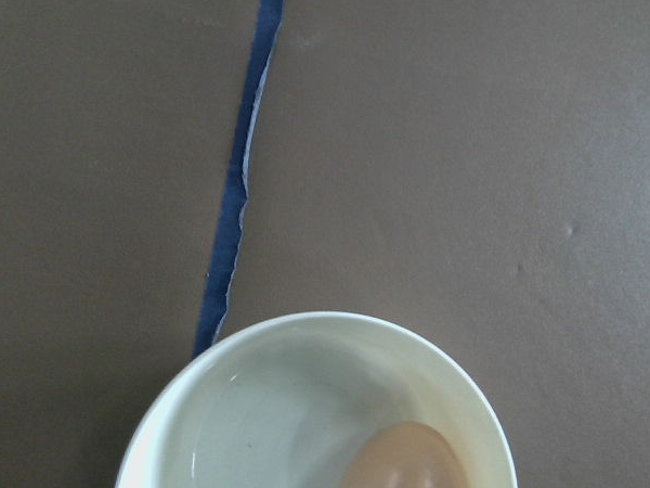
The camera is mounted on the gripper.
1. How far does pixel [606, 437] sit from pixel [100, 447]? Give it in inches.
Roughly 7.9 inches
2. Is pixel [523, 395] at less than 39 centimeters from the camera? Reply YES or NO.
YES
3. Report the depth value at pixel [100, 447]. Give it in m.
Roughly 0.184 meters
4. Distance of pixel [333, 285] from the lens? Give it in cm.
Roughly 19.9 centimeters
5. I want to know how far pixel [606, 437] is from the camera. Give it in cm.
Roughly 21.0 centimeters
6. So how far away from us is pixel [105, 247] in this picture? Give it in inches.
Roughly 7.4 inches
